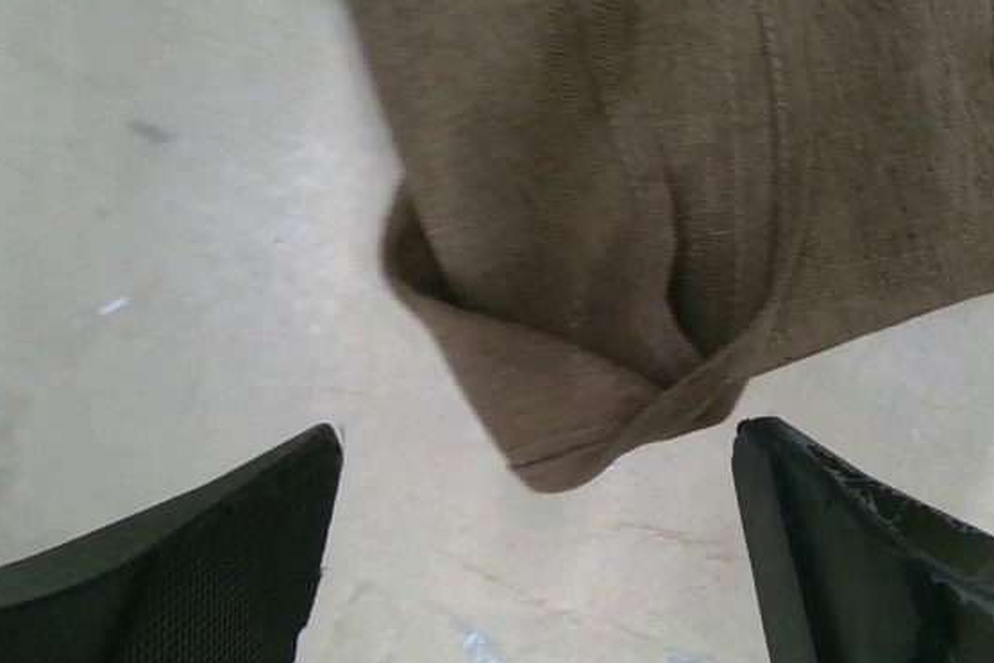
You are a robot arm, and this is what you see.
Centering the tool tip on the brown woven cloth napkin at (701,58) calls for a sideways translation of 3.5 centimetres to the right.
